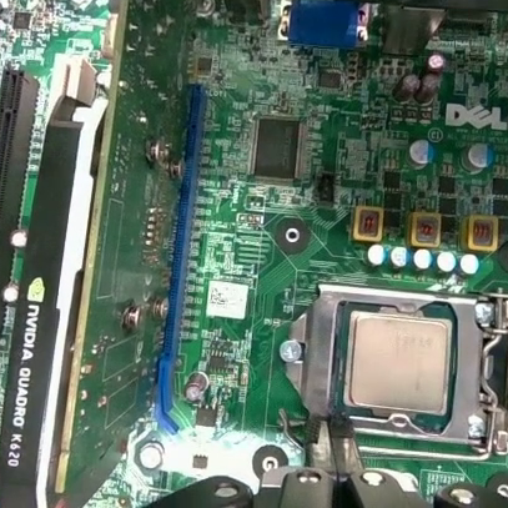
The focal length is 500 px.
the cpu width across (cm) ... 3
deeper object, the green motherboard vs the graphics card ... green motherboard
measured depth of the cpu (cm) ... 16
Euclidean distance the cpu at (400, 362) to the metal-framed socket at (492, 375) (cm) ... 3
